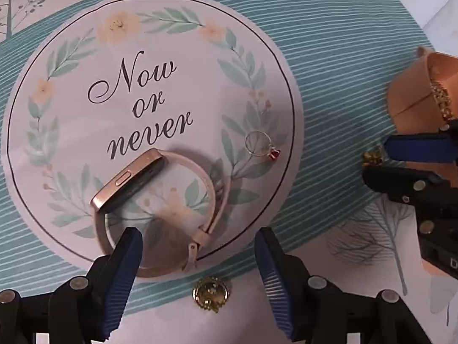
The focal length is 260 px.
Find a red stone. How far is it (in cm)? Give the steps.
Location: (261, 144)
Endpoints: (249, 132), (270, 160)
Apparent size = √((270 - 249)² + (160 - 132)²) = 35 px
Physical size ≈ 2.1 cm
Depth = focal length × physical size / apparent size = 260 × 2.1 / 35 = 15.6 cm
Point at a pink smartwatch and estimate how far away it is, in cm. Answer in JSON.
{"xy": [155, 217], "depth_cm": 13.8}
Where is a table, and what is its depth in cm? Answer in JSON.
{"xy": [332, 22], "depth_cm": 18.0}
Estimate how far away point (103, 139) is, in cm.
14.6
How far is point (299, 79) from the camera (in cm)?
16.3
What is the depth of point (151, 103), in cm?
15.3
